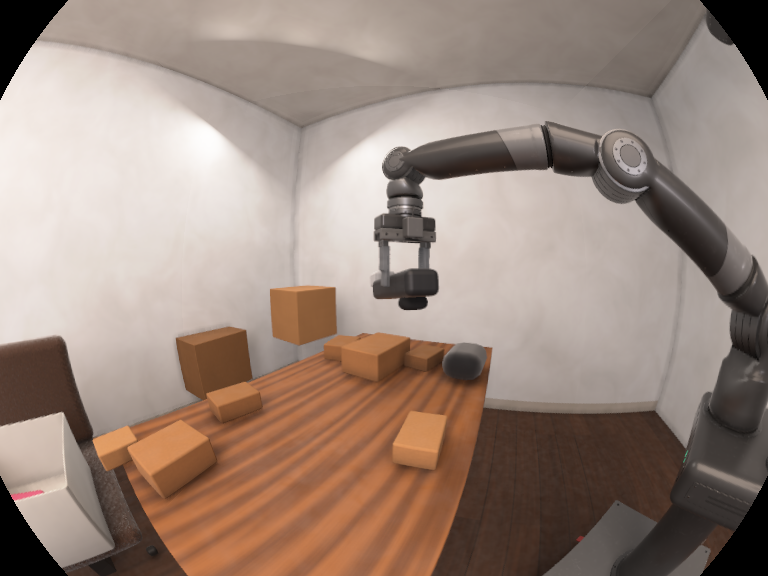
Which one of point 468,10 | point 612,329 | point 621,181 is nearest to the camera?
point 621,181

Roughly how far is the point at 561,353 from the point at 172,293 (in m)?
2.694

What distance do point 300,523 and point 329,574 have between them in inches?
3.70

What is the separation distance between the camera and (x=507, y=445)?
1242 mm

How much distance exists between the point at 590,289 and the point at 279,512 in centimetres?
192.1

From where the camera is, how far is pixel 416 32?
1.024m

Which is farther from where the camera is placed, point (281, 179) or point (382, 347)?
point (281, 179)

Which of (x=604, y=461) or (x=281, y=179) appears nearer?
(x=604, y=461)

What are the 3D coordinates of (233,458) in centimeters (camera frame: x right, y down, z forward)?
(-27.8, 31.5, 34.6)

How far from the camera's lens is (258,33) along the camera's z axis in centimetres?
89.0

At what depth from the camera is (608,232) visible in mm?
1251

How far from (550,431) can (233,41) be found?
3.298 m

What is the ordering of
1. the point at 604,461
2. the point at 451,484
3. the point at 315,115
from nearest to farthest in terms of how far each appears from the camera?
1. the point at 451,484
2. the point at 604,461
3. the point at 315,115

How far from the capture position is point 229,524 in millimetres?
201

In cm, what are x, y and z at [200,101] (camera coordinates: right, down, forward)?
(-139.3, -141.5, 123.1)

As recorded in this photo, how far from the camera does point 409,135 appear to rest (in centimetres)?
180.7

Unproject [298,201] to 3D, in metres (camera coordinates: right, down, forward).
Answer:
(-0.840, -0.850, 2.339)

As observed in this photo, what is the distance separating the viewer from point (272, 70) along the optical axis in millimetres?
1298

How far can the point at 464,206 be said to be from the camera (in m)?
1.691

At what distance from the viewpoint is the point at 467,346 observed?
0.783 metres

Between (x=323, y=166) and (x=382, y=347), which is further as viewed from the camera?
(x=323, y=166)

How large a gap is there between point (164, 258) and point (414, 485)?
1826 mm

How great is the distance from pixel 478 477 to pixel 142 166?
2681mm
